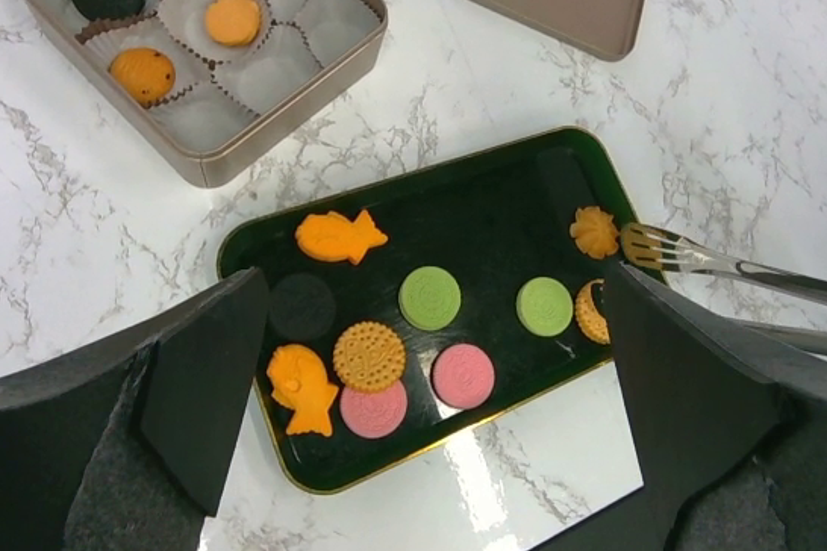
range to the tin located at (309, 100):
420mm
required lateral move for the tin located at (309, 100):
left
